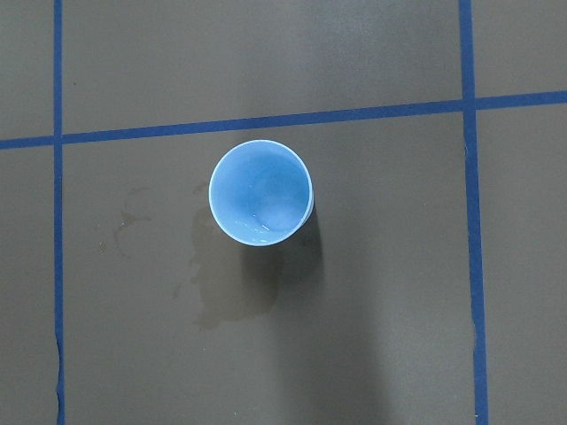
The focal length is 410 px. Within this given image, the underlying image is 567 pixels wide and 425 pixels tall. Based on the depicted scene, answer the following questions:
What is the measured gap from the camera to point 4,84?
0.438 meters

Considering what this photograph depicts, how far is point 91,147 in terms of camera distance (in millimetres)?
415

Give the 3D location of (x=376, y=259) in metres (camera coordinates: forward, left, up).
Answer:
(0.355, -0.081, -0.042)

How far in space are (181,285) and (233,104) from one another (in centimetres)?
17.9

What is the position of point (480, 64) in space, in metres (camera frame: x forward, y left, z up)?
(0.340, -0.164, 0.123)

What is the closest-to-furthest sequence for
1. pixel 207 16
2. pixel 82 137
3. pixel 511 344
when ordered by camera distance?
pixel 511 344 → pixel 207 16 → pixel 82 137

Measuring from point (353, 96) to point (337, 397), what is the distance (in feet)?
0.874

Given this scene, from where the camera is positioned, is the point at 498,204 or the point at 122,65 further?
the point at 122,65

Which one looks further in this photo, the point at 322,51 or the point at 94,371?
the point at 94,371

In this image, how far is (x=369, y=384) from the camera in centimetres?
35.5

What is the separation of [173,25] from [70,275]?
272 millimetres

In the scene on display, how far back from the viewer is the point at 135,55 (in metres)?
0.406

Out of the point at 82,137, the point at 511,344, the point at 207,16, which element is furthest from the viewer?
the point at 82,137

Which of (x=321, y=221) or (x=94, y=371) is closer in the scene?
(x=321, y=221)

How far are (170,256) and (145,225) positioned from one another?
40 millimetres

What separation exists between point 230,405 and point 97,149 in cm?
28.3

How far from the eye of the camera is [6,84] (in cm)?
43.7

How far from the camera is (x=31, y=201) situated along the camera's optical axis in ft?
1.406

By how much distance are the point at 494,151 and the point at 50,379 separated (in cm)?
47.8

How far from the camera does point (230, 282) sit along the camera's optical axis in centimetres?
38.2

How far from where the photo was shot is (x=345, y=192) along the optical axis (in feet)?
1.186

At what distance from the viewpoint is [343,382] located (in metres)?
0.359

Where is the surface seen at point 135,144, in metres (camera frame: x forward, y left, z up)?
(0.405, 0.147, 0.066)
